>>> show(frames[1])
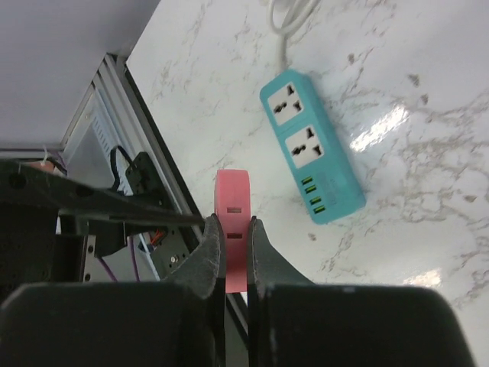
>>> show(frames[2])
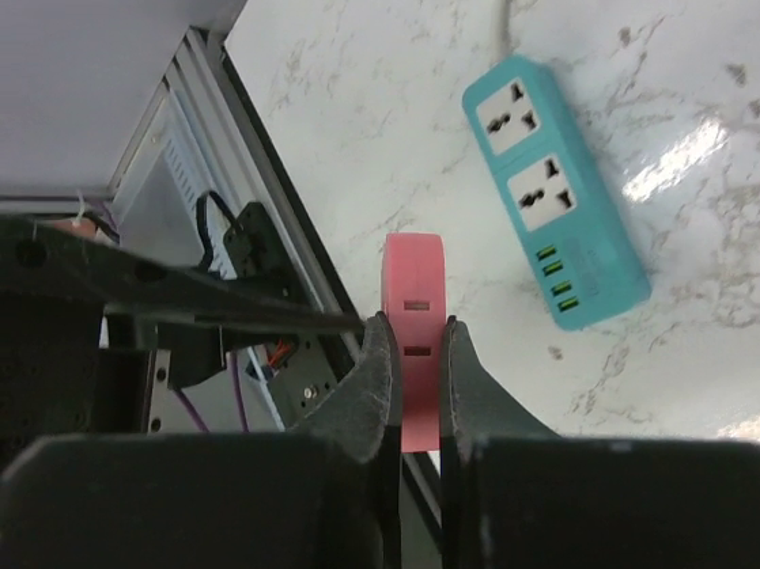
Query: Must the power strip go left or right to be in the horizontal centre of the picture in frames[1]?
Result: Left.
